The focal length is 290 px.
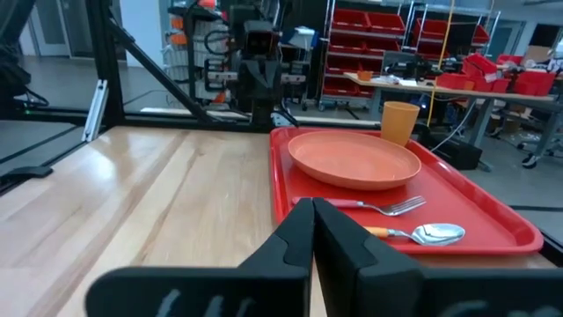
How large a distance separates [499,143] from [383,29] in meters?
2.198

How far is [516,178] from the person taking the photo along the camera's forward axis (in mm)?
2716

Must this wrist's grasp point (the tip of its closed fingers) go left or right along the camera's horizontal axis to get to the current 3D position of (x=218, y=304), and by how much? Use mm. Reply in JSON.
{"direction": "left", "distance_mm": 19}

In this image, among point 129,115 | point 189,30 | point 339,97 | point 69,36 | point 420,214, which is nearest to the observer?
point 420,214

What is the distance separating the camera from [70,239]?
320 mm

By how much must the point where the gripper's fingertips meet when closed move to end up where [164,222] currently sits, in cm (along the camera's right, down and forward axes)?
(-16.1, 6.1, 25.3)

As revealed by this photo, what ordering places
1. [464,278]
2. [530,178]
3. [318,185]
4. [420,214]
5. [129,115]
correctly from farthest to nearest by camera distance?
1. [530,178]
2. [129,115]
3. [318,185]
4. [420,214]
5. [464,278]

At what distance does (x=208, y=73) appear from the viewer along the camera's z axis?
1.557 feet

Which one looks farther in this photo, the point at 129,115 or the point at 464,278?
the point at 129,115

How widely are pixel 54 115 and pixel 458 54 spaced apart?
3.939 m

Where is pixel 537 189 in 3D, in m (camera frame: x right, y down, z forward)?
(2.274, 0.261, 2.507)

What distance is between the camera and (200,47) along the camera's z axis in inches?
96.26

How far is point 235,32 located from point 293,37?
12.128ft

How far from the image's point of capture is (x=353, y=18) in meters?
4.066

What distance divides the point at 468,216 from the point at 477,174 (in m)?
2.783

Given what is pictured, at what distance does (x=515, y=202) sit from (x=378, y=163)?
2.423m

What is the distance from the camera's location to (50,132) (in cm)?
63.0

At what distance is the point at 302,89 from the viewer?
541 millimetres

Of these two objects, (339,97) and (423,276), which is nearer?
(423,276)

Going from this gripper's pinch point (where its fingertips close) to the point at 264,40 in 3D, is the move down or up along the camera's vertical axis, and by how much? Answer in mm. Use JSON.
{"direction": "up", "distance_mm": 217}

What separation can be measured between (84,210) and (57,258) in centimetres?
8.9

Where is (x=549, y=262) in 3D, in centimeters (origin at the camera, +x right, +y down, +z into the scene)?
(33.0, 12.7, 34.9)

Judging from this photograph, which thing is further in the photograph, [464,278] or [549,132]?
[549,132]

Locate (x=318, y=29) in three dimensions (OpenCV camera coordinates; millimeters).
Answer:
(516, -1906, 4130)

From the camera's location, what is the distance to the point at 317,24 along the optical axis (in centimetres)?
411.0

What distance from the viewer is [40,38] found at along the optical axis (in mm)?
4731

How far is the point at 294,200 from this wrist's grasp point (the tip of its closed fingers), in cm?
32.1
